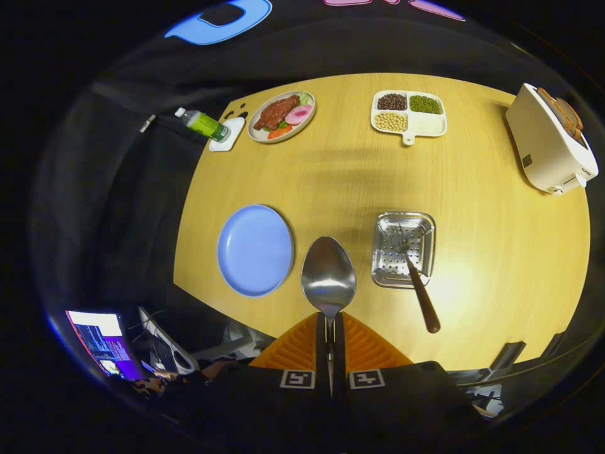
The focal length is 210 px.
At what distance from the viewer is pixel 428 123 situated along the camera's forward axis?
303 millimetres

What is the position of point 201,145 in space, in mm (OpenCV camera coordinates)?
(-570, -506, 958)

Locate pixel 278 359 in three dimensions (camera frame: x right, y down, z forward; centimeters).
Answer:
(-1.5, 7.3, 8.1)

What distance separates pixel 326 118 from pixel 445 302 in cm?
52.1

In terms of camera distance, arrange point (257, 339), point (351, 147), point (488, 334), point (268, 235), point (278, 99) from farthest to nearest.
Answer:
point (257, 339), point (278, 99), point (268, 235), point (351, 147), point (488, 334)

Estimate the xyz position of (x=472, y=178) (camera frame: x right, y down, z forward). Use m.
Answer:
(0.290, -0.103, 0.261)

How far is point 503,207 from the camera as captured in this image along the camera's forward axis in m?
0.224

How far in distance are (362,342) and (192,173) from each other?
1153 millimetres

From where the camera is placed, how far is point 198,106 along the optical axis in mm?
753

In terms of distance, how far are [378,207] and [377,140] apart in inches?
6.48

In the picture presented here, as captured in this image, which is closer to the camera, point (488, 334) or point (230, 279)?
point (488, 334)

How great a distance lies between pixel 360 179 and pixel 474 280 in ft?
0.964

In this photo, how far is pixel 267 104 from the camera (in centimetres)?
53.3

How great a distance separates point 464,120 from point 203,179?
76.0 cm

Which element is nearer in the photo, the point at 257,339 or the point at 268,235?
the point at 268,235

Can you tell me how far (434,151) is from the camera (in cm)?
30.3

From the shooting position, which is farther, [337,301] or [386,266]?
[386,266]

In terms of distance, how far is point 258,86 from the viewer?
26.61 inches

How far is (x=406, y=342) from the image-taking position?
270mm

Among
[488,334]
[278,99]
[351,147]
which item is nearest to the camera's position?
[488,334]

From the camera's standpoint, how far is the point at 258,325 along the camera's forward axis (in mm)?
431

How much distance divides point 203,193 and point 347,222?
49.0 centimetres

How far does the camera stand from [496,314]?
19.7 cm
